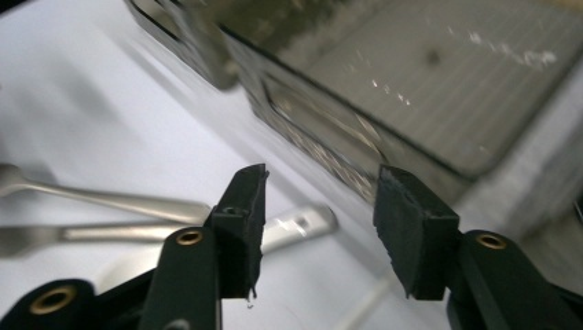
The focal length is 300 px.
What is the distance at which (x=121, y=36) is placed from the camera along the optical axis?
0.986 feet

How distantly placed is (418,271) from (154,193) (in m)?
0.182

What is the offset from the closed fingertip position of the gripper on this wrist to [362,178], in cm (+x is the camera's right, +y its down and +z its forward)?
(3.0, 0.1, 5.1)

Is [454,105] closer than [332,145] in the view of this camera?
No

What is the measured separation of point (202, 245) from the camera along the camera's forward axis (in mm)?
64

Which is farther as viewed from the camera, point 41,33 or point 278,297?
point 41,33

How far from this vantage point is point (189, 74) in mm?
259

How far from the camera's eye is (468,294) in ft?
0.210

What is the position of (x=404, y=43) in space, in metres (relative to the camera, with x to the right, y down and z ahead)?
(0.093, -0.100, 0.243)

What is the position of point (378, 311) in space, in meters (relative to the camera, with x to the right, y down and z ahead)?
(0.045, 0.075, 0.152)

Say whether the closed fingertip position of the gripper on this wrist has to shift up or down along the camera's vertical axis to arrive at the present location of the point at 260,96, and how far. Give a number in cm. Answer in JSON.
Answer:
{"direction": "up", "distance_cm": 5.0}

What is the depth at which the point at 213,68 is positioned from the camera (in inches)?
8.77

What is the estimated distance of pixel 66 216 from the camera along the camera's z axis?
205mm

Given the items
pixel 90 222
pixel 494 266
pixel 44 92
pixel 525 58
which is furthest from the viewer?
pixel 44 92

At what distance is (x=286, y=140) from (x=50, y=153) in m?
0.191

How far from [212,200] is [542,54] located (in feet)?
0.860

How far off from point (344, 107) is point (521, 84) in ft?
0.549

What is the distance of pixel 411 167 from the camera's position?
12.1 centimetres

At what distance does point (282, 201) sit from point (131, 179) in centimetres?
11.2

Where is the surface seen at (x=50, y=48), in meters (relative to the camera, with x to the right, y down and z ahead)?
(-0.249, -0.120, 0.307)

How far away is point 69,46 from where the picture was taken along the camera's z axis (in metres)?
0.305

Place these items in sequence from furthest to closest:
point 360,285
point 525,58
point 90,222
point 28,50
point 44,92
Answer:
point 28,50
point 44,92
point 525,58
point 90,222
point 360,285

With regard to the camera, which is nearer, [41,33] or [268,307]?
[268,307]

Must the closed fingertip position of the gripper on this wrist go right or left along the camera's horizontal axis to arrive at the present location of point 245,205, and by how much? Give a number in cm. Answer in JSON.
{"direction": "left", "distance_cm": 2.0}

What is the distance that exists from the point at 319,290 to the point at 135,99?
0.213 metres

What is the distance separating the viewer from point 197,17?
0.598ft

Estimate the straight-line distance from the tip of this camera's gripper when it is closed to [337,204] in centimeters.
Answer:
7.6
